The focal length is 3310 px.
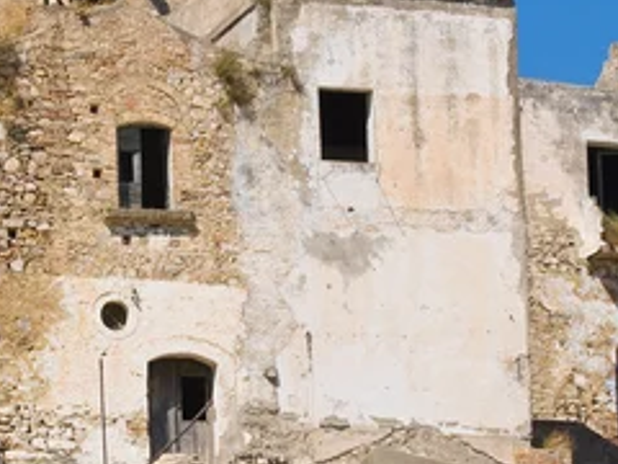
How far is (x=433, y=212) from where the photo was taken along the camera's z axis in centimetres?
4470

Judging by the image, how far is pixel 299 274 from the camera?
43999 millimetres

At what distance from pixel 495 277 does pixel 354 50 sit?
3.61m

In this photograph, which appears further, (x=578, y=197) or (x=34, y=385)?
(x=578, y=197)

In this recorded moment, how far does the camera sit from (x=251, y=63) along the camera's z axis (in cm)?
4472

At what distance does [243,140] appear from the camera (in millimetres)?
44437

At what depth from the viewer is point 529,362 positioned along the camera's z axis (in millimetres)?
45814

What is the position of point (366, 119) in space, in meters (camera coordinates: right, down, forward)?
(0.78, -1.52, 44.85)

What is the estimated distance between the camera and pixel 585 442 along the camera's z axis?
47541mm

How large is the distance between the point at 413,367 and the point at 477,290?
1.46 metres

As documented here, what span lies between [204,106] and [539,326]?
7.48m

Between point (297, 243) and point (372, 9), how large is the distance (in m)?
3.47

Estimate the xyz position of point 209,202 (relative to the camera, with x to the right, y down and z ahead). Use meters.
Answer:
(-1.32, -0.39, 44.04)

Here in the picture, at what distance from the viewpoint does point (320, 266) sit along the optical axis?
44041 mm

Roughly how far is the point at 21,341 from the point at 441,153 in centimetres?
637

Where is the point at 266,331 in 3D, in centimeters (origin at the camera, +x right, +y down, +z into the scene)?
(-56, 131, 4364)

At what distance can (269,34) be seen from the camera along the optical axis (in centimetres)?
4492

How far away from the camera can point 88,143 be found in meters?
44.0

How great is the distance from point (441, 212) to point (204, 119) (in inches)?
135
